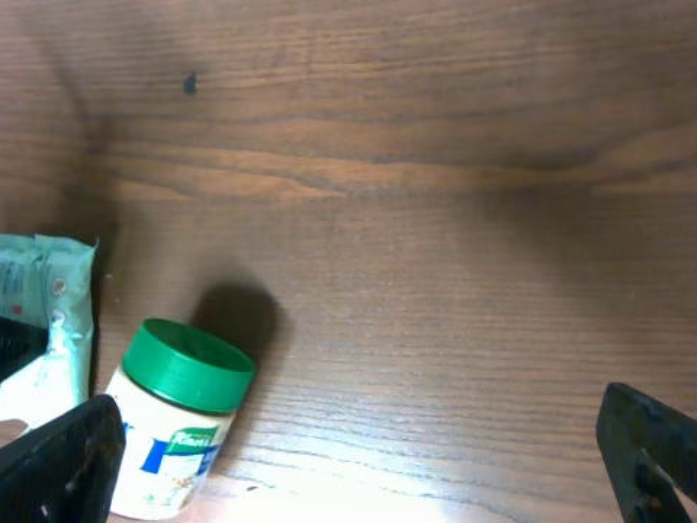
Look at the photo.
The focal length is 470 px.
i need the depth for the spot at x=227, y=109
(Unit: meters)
0.317 m

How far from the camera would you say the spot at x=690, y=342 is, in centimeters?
23.7 cm

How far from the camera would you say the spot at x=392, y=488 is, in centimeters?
25.7 cm

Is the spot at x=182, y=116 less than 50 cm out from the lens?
yes

